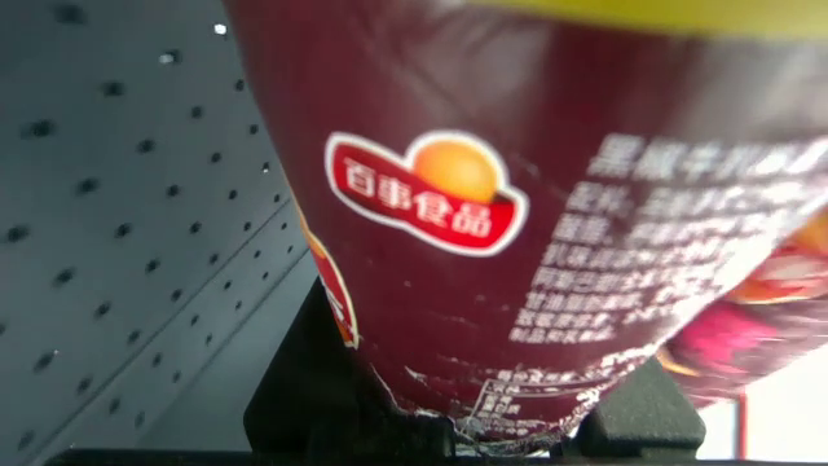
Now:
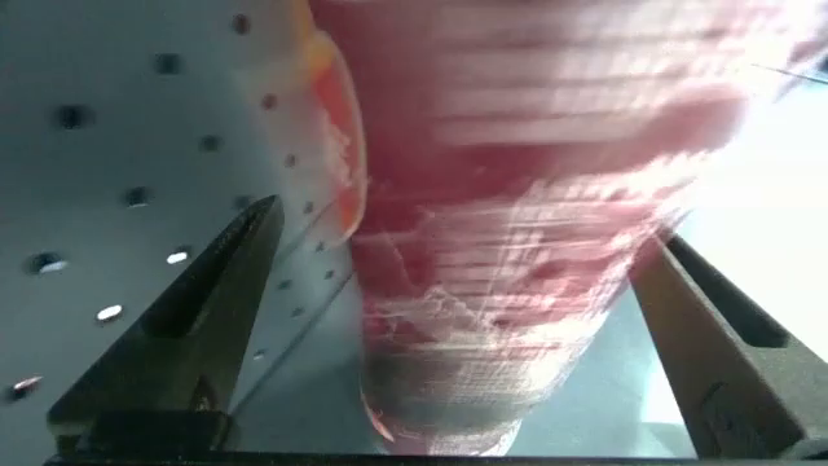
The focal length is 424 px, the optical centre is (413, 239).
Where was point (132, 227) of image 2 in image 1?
[162, 221]
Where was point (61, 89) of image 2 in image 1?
[136, 146]
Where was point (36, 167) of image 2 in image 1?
[120, 188]
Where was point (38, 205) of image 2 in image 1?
[119, 209]
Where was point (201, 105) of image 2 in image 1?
[205, 147]
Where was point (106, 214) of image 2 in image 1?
[150, 214]
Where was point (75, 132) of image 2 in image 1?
[140, 168]
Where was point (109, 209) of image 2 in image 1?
[152, 211]
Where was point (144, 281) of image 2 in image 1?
[166, 256]
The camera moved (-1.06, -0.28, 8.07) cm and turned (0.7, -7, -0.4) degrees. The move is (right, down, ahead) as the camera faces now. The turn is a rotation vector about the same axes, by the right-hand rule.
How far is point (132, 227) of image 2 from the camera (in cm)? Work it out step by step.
Same point in image 1: (162, 221)
Lens distortion: small
Corrected for the turn = (162, 221) rotated by (-0.7, 7, 0.4) degrees = (228, 226)
Parallax in x = 228 - 132 = 96 px
Pixels from centre = 228 - 413 = -185 px
Depth = (focal length * move right - pixels from centre * move ahead) / parallax = (424 * (-1.06) - (-185) * 8.07) / 96 = (-449.44 - (-1492.95)) / 96 = 1043.51 / 96 = 10.9 cm
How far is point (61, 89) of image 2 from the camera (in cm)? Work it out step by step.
Same point in image 1: (136, 146)
Lens distortion: small
Corrected for the turn = (136, 146) rotated by (-0.7, 7, 0.4) degrees = (206, 156)
Parallax in x = 206 - 61 = 145 px
Pixels from centre = 206 - 413 = -207 px
Depth = (focal length * move right - pixels from centre * move ahead) / parallax = (424 * (-1.06) - (-207) * 8.07) / 145 = (-449.44 - (-1670.49)) / 145 = 1221.05 / 145 = 8.4 cm
